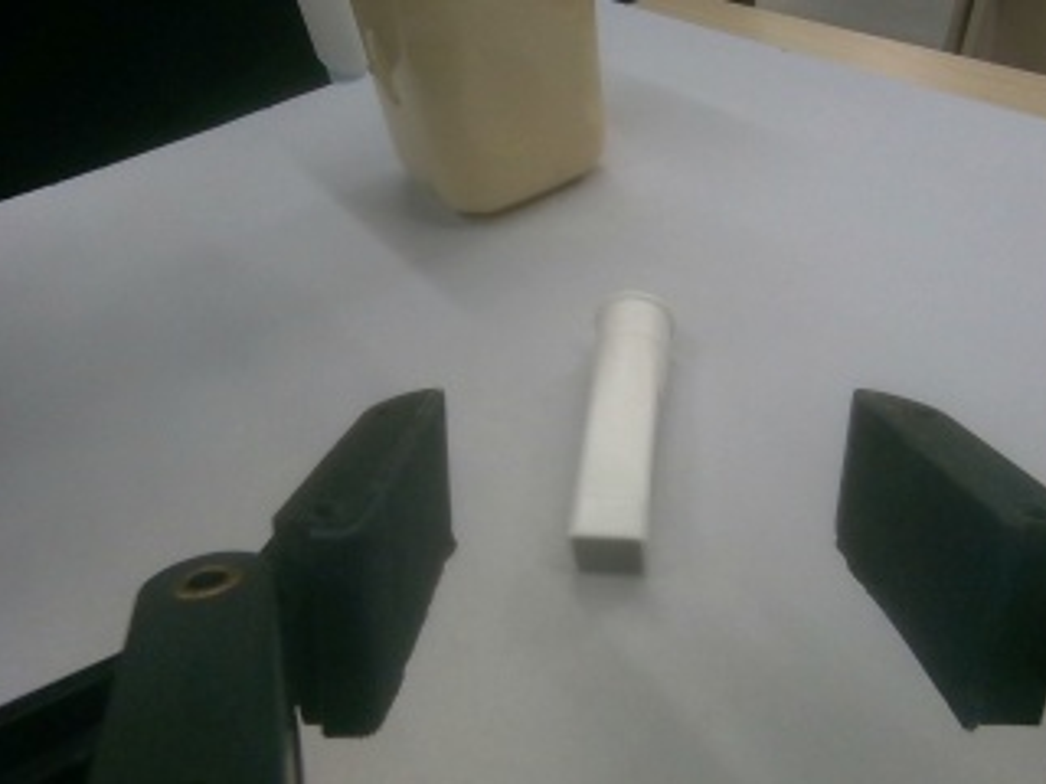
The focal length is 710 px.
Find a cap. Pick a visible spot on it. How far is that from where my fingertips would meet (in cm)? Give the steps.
Where the fingertips would meet: pixel (640, 433), depth: about 11.2 cm
Cap: pixel (622, 429), depth: about 19.1 cm
Ahead = object depth - fingertip depth = 19.1 - 11.2 = 7.9 cm
Right of the fingertips: about 0.2 cm
Down from the fingertips: about 0.4 cm
Total distance = sqrt(ahead^2 + right^2 + down^2) = sqrt(7.9^2 + 0.2^2 + 0.4^2) = 7.9 cm
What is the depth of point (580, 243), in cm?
29.5
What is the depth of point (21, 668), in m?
0.18
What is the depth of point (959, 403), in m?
0.21
